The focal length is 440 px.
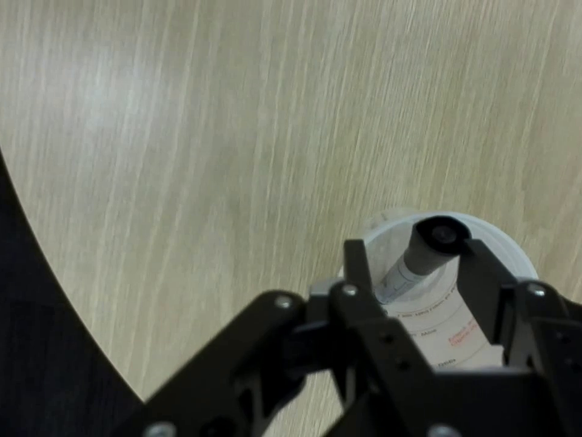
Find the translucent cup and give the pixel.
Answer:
(505, 239)

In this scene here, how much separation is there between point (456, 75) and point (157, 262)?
230mm

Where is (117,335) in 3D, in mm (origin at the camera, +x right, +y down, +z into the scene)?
(-119, 81, 322)

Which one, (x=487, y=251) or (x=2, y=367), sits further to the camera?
(x=2, y=367)

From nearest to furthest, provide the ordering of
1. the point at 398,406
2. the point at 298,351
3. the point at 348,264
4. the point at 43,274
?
the point at 398,406, the point at 298,351, the point at 348,264, the point at 43,274

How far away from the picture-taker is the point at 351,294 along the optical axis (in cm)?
12.3

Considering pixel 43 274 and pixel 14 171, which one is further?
pixel 43 274

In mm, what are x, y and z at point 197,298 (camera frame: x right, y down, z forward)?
(-63, 55, 311)

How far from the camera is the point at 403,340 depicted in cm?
9.4

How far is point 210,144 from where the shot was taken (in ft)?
0.961

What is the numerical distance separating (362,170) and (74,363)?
3.788 ft

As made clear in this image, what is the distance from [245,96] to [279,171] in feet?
0.168

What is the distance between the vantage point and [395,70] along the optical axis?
0.896 feet

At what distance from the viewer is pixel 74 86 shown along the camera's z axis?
29.6 centimetres

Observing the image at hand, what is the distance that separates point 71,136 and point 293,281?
17.2 cm

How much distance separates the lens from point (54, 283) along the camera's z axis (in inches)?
45.36

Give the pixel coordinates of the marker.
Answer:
(424, 254)

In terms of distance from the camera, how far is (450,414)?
71 millimetres

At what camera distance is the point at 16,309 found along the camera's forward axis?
117.4 cm
